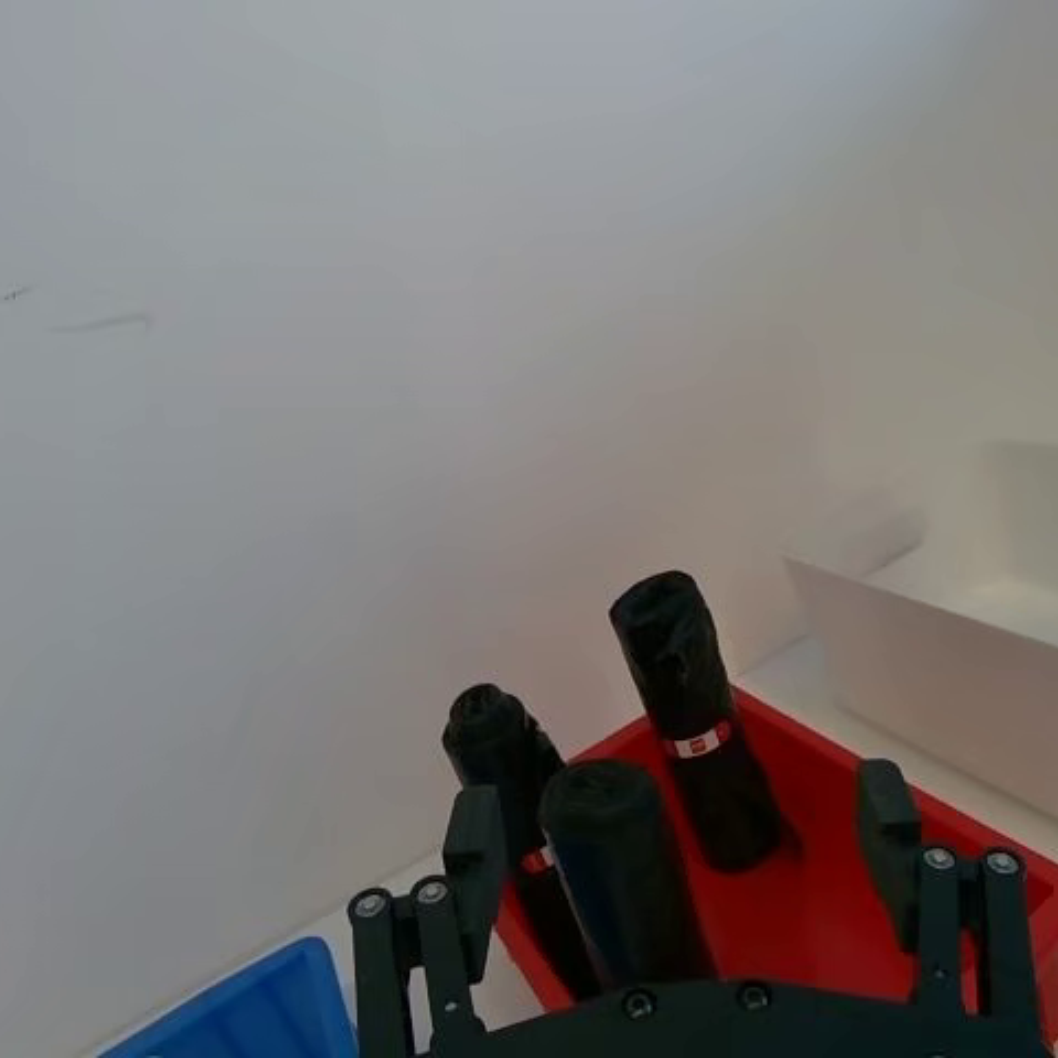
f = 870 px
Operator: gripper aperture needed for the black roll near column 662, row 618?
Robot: 3.8 centimeters
